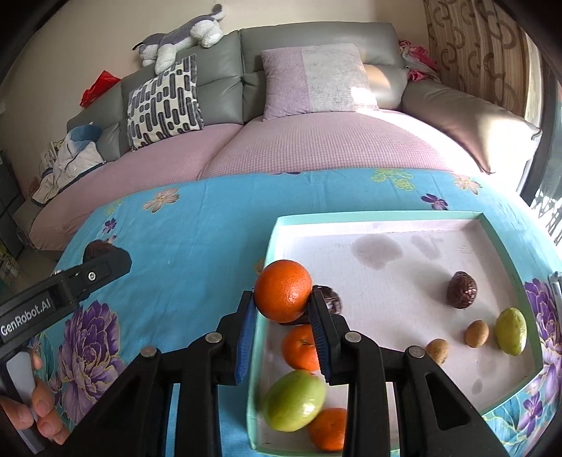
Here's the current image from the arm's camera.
**Question:** If the items were listed from top to bottom as they appear in the image, would the green mango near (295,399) come after the orange near (283,286)?
**Answer:** Yes.

**Question:** With y measured downward from the top of the image, whose center has the lower y number, the orange near (283,286) or the green mango?
**Answer:** The orange.

**Question:** Sweeping sideways from the photo's centre, which direction gets you to the patterned cushion near (162,108) before you hit the edge, right or left?
**Answer:** Left.

